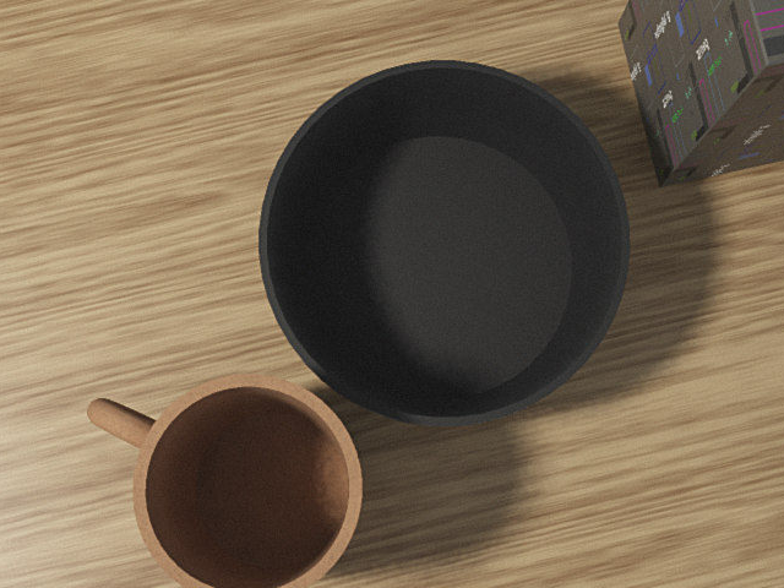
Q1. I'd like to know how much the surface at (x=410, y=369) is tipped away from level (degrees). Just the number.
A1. 0

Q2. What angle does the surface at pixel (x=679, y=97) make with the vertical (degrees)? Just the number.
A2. 0

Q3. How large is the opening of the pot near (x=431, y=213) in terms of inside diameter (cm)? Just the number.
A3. 13.2

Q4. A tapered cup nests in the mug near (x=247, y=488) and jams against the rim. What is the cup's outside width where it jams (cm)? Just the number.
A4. 6.9

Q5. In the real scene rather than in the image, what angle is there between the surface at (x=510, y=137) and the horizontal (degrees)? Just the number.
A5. 71

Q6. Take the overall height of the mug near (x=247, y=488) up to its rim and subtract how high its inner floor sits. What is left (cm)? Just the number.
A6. 9.7

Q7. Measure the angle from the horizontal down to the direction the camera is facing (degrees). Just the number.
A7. 82

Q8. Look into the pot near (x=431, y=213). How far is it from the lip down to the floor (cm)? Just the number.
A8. 6.1

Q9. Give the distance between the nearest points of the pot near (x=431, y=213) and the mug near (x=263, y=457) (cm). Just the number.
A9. 0.7

